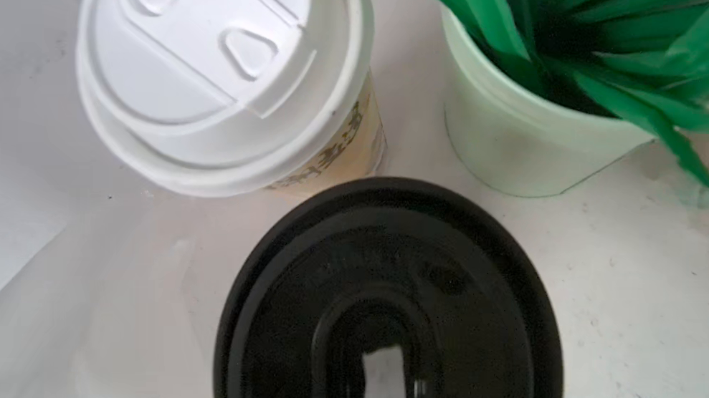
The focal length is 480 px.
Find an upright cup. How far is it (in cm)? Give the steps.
Position in the image: (386, 311)
Edges: (213, 378), (563, 378)
Span in pixels = 563 - 213 = 350 px
Real span: about 8.4 cm
Distance = focal length * real span / span in pixels = 480 * 8.4 / 350 = 11.5 cm
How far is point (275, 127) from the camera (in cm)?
13.2
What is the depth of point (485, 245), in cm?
12.0
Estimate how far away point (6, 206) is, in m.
0.325
